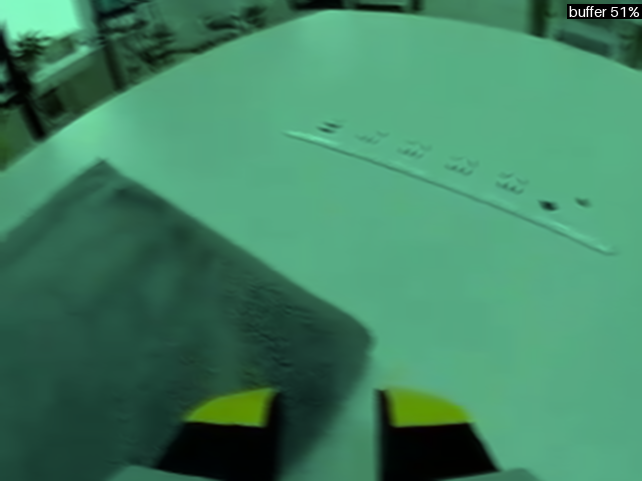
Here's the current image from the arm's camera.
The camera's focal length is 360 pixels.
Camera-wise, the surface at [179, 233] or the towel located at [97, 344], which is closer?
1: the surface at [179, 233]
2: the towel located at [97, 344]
2

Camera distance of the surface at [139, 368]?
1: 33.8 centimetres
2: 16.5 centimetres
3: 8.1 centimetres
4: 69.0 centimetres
2

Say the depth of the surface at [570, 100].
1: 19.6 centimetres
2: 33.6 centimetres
2

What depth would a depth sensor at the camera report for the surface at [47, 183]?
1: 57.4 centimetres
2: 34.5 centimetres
2

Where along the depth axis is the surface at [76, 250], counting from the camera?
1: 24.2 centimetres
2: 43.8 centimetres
1

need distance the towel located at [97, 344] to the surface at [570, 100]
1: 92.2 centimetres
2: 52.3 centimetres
2

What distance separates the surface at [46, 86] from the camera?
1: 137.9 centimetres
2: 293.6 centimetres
1

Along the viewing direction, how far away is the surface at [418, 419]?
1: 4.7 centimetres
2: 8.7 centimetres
2

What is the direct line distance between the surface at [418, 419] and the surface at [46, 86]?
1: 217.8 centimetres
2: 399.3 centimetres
1

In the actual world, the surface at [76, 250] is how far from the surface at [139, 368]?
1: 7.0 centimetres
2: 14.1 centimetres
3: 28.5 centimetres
2

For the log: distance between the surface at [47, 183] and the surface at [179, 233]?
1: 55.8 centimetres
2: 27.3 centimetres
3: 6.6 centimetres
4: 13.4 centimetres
2

